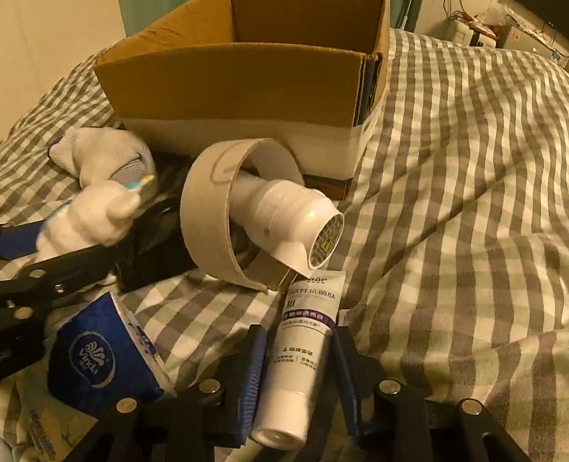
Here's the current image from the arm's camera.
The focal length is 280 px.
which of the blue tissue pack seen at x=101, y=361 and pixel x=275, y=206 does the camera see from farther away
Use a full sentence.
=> In this photo, of the blue tissue pack seen at x=101, y=361 and pixel x=275, y=206, the more distant one is pixel x=275, y=206.
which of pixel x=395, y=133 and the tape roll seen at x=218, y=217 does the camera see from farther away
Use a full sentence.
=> In this photo, of pixel x=395, y=133 and the tape roll seen at x=218, y=217, the more distant one is pixel x=395, y=133.
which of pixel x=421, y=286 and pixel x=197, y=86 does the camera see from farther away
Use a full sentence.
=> In this photo, of pixel x=421, y=286 and pixel x=197, y=86, the more distant one is pixel x=197, y=86.
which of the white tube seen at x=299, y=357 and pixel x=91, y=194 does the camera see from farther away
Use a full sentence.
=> In this photo, of the white tube seen at x=299, y=357 and pixel x=91, y=194, the more distant one is pixel x=91, y=194.
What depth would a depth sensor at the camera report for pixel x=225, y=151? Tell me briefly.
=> Along the camera's viewing axis, pixel x=225, y=151 is 12.0 centimeters out.
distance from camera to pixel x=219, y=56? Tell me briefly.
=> The distance from the camera to pixel x=219, y=56 is 11.4 centimeters.
